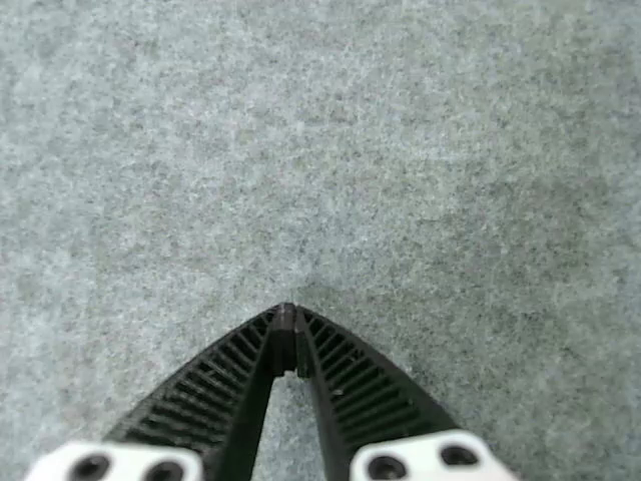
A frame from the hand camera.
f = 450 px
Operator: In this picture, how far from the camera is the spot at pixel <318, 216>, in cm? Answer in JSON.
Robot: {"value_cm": 13.4}
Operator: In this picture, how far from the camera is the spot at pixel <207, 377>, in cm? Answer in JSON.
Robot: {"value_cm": 9.3}
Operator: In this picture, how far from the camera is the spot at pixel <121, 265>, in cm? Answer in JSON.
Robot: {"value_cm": 13.8}
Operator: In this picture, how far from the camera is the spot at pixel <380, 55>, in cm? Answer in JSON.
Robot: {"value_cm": 13.7}
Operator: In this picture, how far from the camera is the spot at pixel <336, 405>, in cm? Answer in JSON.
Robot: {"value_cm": 8.7}
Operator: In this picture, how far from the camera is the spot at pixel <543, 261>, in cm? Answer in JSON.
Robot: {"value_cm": 12.7}
